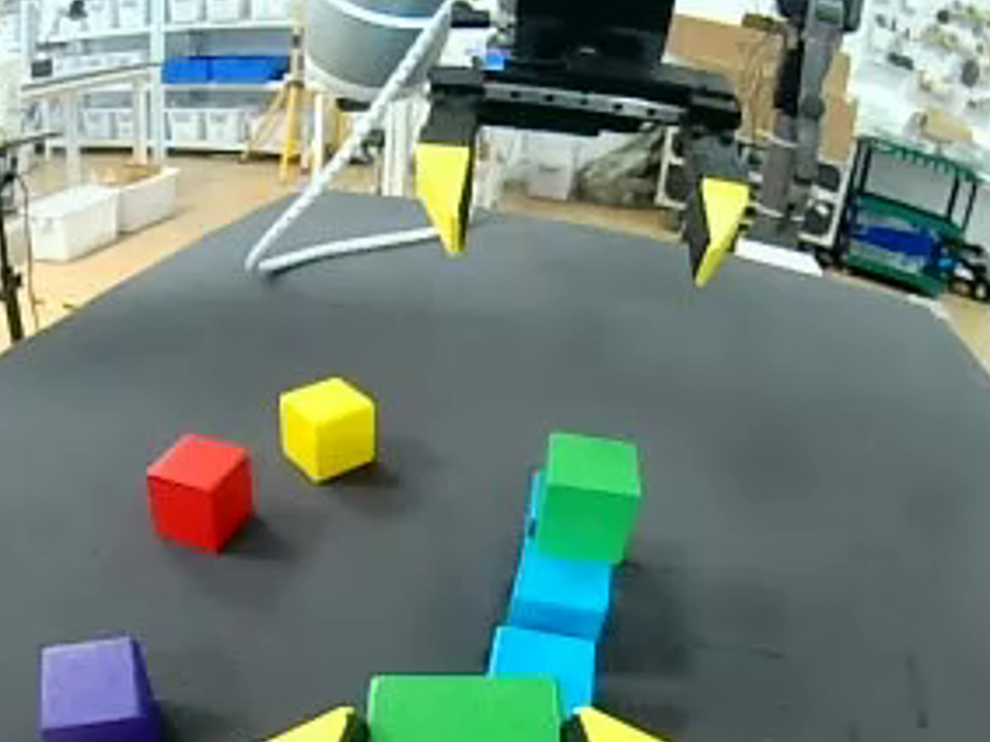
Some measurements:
If the red cube at 201,484 rolls and bumps the blue cube at 519,652, does the blue cube at 519,652 get pushed left or right as the camera sees it?
Answer: right
Cropping away the half of the image without the red cube at 201,484, which half would be kept, right or left?
Answer: left
If the camera were focused on the red cube at 201,484, would switching to the purple cube at 99,712 mean focusing farther away?
Answer: no
If the wrist camera rolled 180 degrees about its lens axis, on which side of the purple cube at 99,712 would the green cube at 589,484 appear, left or right?
Answer: left
If the red cube at 201,484 and the purple cube at 99,712 swapped places, would the red cube at 201,484 end up farther from the camera than it is now?
Answer: no
Would moving the purple cube at 99,712 a bit to the right, as the camera sees it, bring it sideways closer to the green cube at 589,484?
Answer: yes
